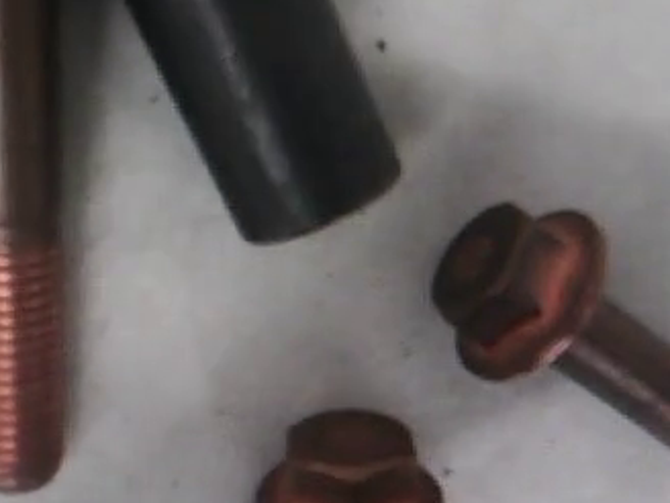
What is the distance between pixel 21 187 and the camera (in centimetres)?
10.0

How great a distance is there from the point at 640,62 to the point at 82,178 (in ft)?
0.22

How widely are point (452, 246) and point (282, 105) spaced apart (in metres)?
0.03

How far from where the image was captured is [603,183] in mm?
122

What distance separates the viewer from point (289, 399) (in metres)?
0.12

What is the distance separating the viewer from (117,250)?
11.5cm

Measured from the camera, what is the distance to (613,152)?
0.12m

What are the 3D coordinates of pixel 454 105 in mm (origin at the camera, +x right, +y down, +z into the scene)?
(14, -17, 118)

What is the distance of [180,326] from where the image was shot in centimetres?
11.9

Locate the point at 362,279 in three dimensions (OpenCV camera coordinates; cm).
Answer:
(0.3, 0.3, 12.0)

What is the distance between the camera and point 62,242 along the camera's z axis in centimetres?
11.1

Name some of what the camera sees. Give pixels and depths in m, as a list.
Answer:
- copper bolt (350, 489): 0.106 m

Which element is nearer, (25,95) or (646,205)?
(25,95)

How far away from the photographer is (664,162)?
0.12 meters

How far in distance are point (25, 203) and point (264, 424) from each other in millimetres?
41
